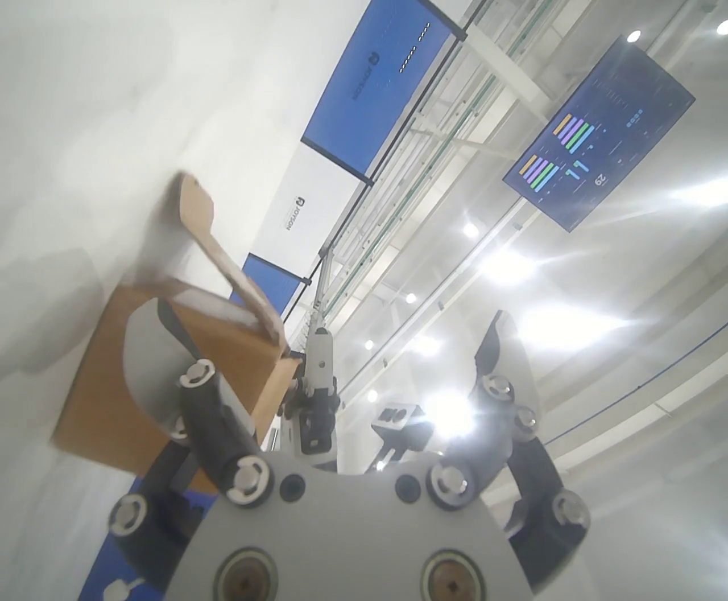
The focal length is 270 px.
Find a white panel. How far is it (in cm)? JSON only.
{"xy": [307, 200], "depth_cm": 308.8}
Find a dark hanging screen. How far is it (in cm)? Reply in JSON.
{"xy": [597, 131], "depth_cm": 242.2}
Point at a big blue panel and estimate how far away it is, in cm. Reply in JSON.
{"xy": [381, 85], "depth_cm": 251.9}
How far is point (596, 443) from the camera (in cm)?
371.1
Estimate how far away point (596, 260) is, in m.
3.454
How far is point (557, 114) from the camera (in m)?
2.399
